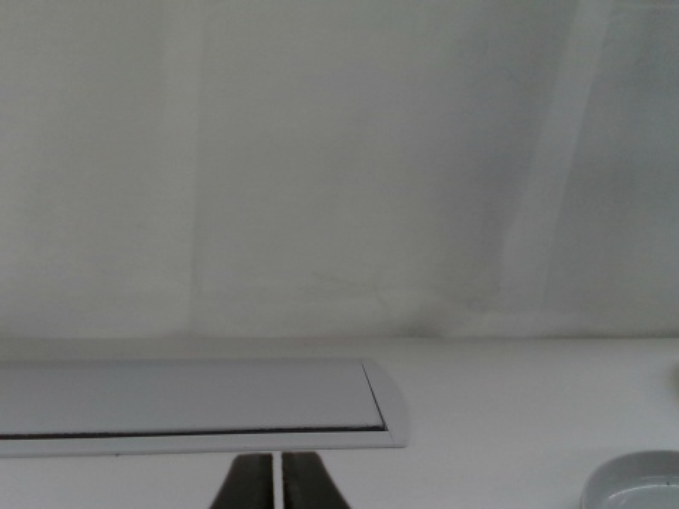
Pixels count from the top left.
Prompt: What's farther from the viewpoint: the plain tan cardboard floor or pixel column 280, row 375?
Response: no plain tan cardboard floor in view

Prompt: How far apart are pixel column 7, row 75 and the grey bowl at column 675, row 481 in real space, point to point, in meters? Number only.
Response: 0.55

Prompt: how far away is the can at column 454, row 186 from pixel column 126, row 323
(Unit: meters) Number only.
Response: not in view

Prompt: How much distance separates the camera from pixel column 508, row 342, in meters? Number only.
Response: 0.61

